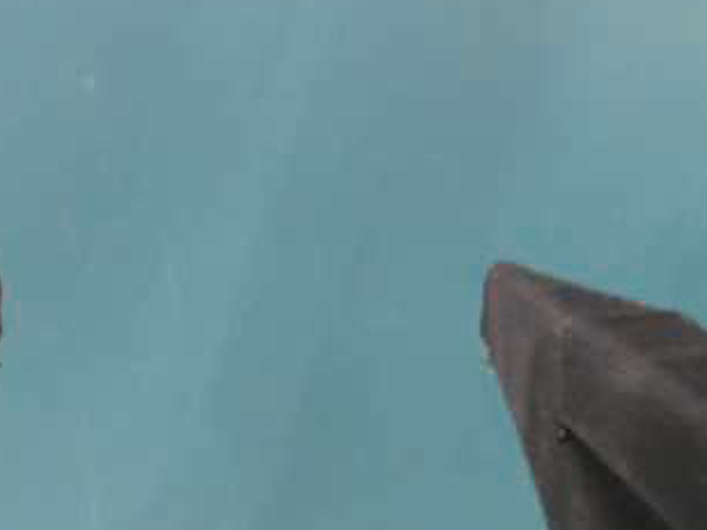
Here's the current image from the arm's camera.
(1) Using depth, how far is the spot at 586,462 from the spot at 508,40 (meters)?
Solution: Somewhere around 0.12 m.
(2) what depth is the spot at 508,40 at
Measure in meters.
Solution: The spot at 508,40 sits about 0.24 m away.
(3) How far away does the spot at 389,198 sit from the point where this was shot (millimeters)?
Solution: Its depth is about 233 mm.
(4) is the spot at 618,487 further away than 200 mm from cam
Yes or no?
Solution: no
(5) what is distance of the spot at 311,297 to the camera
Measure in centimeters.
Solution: Estimated at 23 cm.
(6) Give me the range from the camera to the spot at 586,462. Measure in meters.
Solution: 0.13 m or so.
